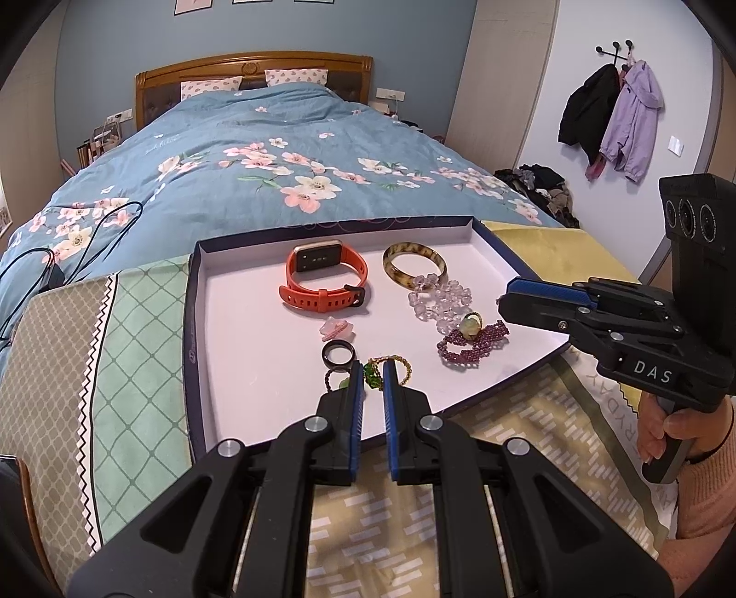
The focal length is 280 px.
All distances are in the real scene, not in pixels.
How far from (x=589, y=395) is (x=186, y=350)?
30.9 cm

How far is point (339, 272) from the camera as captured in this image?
24.7cm

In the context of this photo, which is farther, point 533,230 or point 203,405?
point 533,230

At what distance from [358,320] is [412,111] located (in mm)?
2526

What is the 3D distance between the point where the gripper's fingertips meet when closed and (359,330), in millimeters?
76

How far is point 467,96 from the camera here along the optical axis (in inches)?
76.00

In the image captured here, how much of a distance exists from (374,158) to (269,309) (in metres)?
0.78

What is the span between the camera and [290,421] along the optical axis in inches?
5.81

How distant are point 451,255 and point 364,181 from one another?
1.309 ft

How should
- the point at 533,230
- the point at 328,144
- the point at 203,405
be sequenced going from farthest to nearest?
the point at 328,144, the point at 533,230, the point at 203,405

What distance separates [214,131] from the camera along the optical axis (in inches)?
27.58

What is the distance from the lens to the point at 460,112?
2067 mm

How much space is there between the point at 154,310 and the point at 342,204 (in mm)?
370

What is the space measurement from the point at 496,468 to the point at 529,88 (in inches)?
89.16

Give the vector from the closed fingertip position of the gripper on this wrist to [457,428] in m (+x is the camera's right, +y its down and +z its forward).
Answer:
(0.026, 0.004, -0.056)

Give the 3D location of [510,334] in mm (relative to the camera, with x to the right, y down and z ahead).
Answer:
(122, 33, 226)

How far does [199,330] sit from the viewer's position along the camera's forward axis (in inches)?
6.65

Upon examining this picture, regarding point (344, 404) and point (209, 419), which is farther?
point (209, 419)

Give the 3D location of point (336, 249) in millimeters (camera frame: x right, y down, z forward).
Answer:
(-29, -40, 237)

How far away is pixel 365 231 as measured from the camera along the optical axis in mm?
269

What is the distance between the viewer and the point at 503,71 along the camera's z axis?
148.5 centimetres

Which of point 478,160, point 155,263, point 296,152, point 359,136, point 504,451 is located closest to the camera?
point 504,451

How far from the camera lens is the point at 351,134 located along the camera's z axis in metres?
1.00

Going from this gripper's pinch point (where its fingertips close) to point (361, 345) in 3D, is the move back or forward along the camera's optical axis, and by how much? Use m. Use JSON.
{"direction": "forward", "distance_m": 0.065}

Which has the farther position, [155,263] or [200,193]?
[200,193]

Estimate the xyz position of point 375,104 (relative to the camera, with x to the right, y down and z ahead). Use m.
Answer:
(0.037, -1.578, 1.943)

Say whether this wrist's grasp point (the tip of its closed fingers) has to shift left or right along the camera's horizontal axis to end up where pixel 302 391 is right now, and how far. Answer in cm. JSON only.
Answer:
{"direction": "left", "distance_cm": 4.1}
